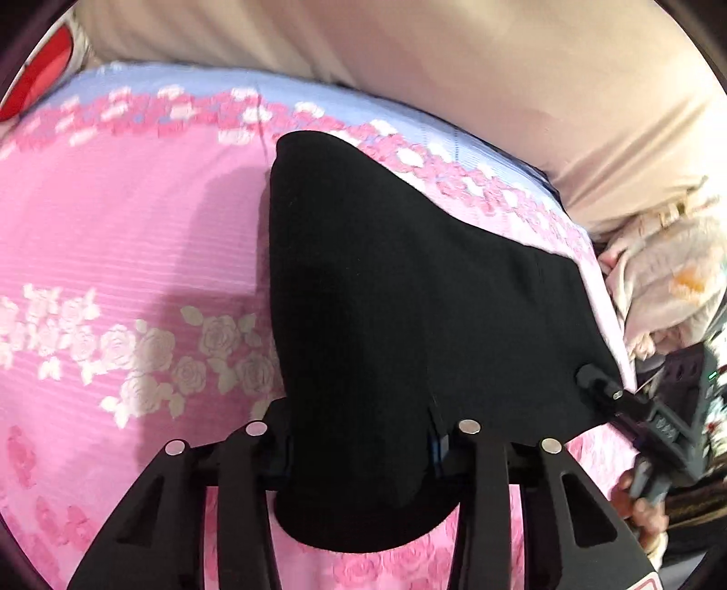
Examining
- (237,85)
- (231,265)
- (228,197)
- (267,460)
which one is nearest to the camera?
(267,460)

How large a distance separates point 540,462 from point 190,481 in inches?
3.95

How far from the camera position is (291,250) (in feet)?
0.418

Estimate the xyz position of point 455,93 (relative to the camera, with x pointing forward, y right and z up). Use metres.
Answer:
(0.324, 0.139, 0.327)

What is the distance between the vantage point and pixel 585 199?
0.470 meters

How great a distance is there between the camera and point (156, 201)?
0.151m

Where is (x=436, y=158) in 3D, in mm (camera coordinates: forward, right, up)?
(343, 99, 205)

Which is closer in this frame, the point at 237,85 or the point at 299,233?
the point at 299,233

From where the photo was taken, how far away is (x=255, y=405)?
130 mm

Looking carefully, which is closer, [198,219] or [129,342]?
[129,342]

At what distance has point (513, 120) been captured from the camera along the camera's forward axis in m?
0.357

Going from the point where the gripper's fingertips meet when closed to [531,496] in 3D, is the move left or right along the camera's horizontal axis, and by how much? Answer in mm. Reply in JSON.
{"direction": "right", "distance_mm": 48}

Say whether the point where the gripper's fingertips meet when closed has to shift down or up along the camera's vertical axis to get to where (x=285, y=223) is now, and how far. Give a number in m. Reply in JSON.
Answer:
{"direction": "up", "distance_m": 0.077}

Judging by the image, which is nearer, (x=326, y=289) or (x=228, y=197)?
(x=326, y=289)

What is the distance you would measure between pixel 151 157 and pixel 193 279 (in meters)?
0.140

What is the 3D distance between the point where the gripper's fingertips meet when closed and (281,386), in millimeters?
46

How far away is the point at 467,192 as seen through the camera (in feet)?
1.078

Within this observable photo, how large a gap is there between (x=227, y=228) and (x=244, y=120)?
159 millimetres

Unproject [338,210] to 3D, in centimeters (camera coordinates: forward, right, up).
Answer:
(14.4, -1.5, 5.1)

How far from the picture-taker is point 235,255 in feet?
0.534

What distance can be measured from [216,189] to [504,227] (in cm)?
33.3

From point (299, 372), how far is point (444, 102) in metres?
0.456

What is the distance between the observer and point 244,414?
0.413 ft

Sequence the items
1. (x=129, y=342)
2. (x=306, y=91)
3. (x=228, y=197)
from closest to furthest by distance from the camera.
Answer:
(x=129, y=342) → (x=228, y=197) → (x=306, y=91)

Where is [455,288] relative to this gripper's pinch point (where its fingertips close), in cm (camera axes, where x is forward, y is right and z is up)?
(6.1, 6.4, 4.7)

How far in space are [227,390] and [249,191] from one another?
14.6cm

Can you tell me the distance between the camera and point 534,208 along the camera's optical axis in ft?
1.411
